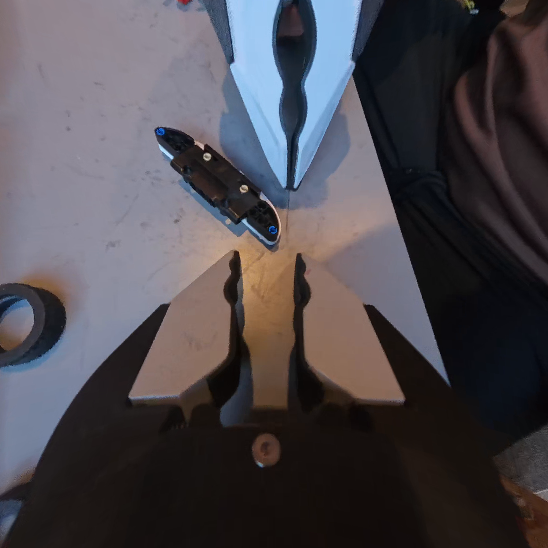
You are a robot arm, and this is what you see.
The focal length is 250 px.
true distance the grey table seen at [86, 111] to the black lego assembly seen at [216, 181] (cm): 11.5
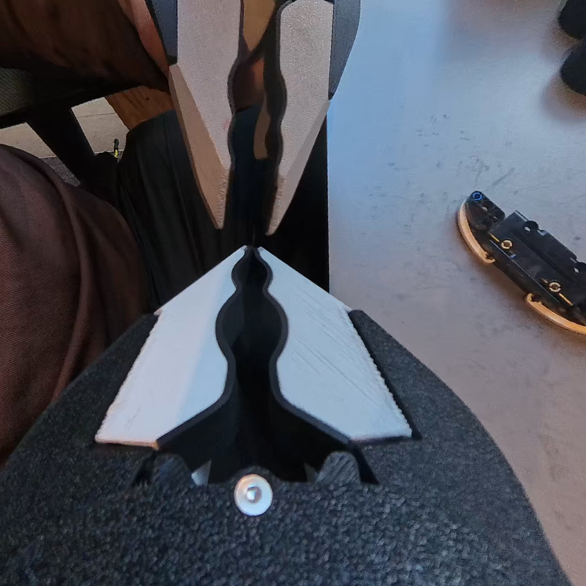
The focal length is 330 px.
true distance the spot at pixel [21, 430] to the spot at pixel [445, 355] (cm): 25.8
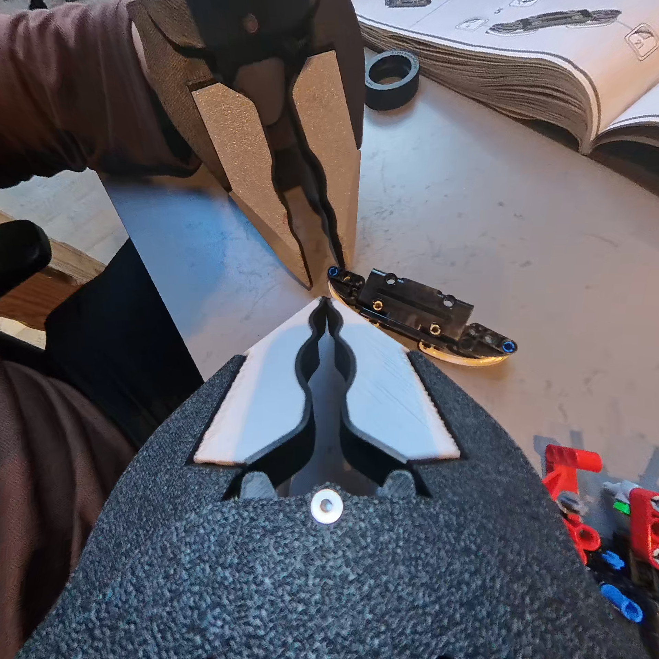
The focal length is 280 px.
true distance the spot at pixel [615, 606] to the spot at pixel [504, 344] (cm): 9.2
